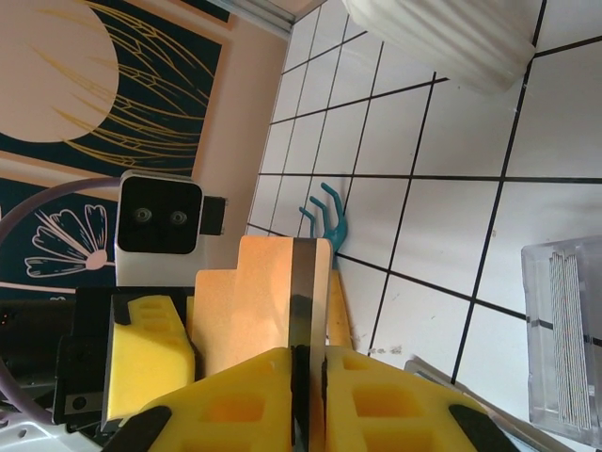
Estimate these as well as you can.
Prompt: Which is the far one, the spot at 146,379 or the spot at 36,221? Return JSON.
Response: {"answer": "spot at 36,221"}

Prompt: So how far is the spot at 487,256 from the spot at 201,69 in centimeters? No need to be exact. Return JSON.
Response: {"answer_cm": 65}

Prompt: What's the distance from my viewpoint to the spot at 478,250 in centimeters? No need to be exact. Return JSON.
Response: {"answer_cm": 30}

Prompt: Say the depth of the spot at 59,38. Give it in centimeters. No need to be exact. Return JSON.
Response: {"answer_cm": 62}

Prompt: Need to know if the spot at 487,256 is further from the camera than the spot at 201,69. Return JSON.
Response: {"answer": false}

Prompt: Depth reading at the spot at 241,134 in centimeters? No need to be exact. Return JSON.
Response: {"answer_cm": 78}

